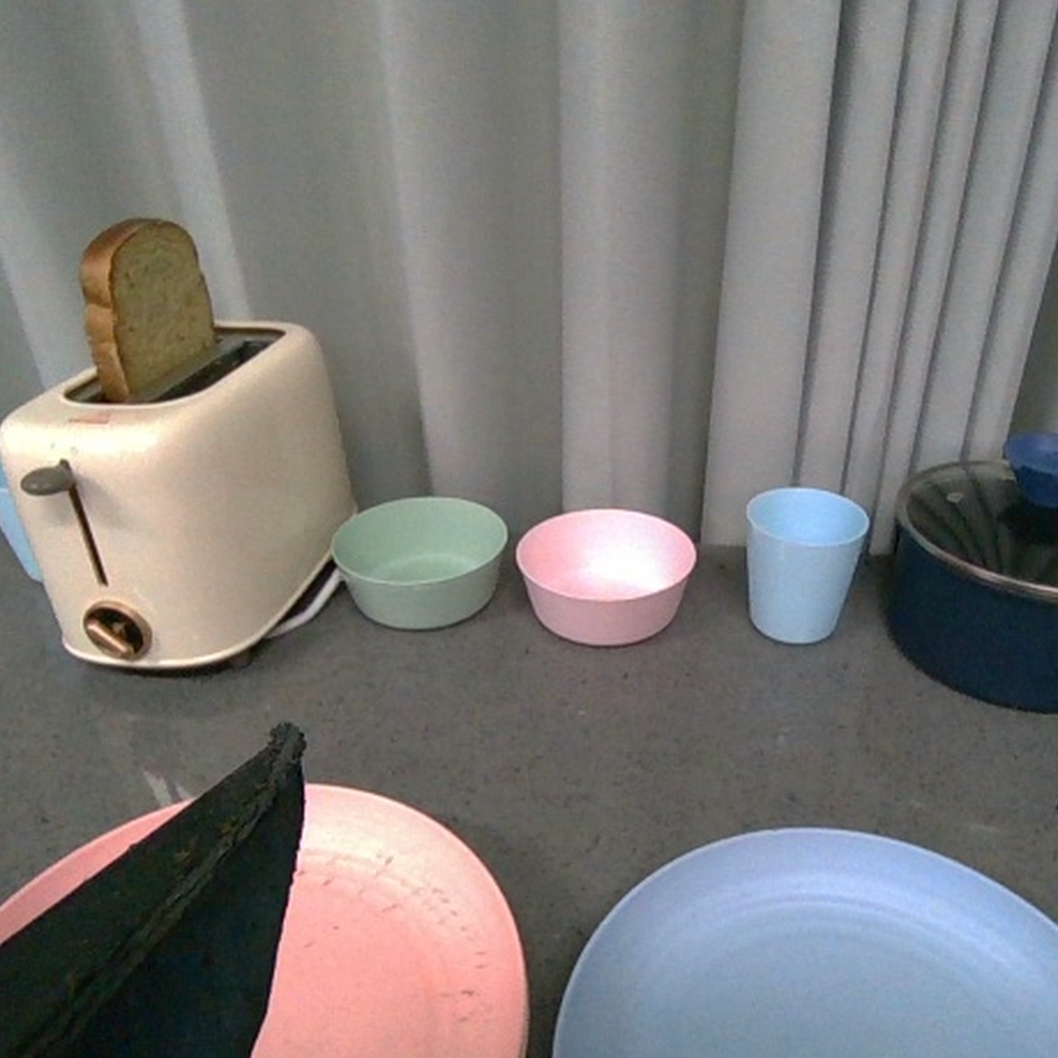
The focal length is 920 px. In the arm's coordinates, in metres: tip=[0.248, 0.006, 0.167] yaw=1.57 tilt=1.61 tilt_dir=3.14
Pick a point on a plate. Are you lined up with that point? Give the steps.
Plate: pixel (397, 1008)
Where the gripper would land, going straight down: below the picture
Error right in the picture ~ -0.095 m
Error up in the picture ~ 0.157 m
Picture right, in the arm's axes = (cos(yaw), sin(yaw)) = (cos(1.57), sin(1.57)) = (0.001, 1.000)
Picture up, in the arm's axes = (-sin(yaw), cos(yaw)) = (-1.000, 0.001)
Move = error right * picture right + error up * picture up = -0.095 * (0.001, 1.000) + 0.157 * (-1.000, 0.001) = (-0.157, -0.095) m
New position = tip + move = (0.248, 0.006) + (-0.157, -0.095) = (0.091, -0.089) m
Distance to move = sqrt((-0.157)**2 + (-0.095)**2) = 0.184 m
Lined up (within 0.02 m)? 0.184 >= 0.02, so no
